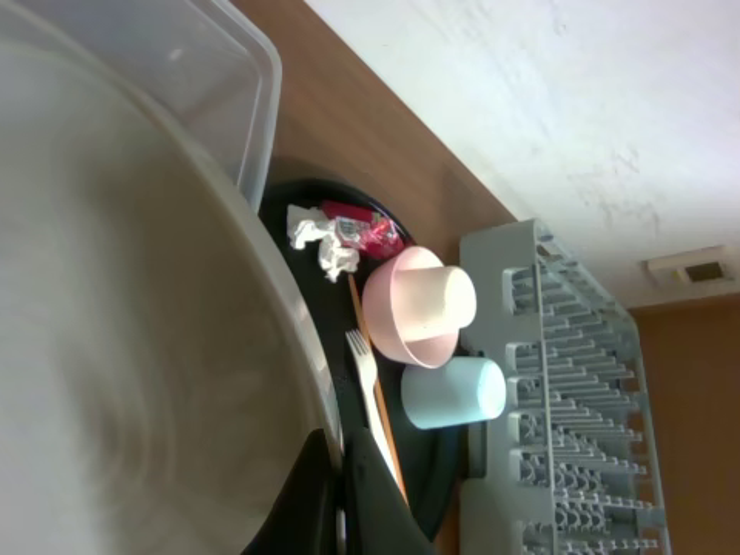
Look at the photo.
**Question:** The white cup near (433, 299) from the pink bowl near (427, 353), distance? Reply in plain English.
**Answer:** roughly 0.063 metres

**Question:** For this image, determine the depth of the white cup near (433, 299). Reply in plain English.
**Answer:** I'd estimate 0.455 metres.

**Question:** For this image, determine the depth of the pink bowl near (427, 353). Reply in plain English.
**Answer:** Estimated at 0.488 metres.

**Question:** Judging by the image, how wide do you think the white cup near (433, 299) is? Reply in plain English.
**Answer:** 0.077 metres or so.

